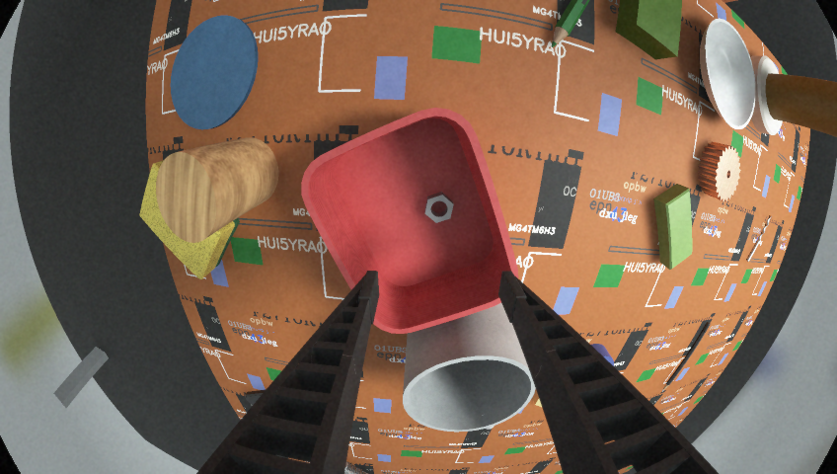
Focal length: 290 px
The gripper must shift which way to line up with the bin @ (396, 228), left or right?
Left
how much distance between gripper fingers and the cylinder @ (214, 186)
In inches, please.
4.6 inches
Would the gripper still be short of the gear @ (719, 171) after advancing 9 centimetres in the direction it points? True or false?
False
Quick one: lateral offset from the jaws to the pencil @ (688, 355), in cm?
37.0 centimetres right
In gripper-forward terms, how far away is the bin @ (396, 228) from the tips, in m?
0.070 metres
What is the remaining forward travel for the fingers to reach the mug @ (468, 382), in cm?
4.2 centimetres
